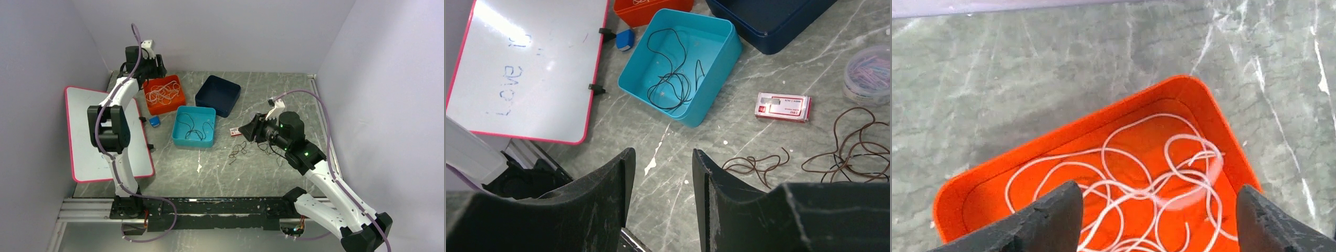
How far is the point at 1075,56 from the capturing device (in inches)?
13.05

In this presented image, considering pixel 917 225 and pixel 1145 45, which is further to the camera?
pixel 1145 45

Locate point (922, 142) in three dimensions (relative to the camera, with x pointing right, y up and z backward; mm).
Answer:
(-135, -12, -312)

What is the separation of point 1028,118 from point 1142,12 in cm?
12.6

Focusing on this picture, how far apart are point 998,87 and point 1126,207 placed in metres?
0.131

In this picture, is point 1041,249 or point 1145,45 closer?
point 1041,249

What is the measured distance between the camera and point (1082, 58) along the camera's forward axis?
33.1 centimetres

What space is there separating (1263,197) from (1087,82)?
225 mm

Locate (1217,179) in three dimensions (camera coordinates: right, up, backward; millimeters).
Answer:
(80, -41, -308)

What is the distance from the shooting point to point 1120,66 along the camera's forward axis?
0.331 meters

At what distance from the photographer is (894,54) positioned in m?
0.326

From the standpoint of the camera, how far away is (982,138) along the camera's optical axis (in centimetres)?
31.4

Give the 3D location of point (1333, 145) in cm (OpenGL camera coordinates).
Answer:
(18.5, -1.6, -32.1)

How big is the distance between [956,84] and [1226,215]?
0.736 feet

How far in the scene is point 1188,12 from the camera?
1.130ft

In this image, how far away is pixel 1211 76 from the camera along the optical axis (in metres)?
0.332

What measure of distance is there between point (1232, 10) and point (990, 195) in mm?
245

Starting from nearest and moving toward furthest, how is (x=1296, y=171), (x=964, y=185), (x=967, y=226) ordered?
(x=964, y=185) < (x=967, y=226) < (x=1296, y=171)

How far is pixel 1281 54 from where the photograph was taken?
339 millimetres

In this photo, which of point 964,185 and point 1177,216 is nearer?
point 964,185

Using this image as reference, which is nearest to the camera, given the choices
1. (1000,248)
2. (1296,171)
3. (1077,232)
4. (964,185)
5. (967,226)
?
(1000,248)

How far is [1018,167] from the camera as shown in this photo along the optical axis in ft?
1.001

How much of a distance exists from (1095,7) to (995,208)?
173 mm
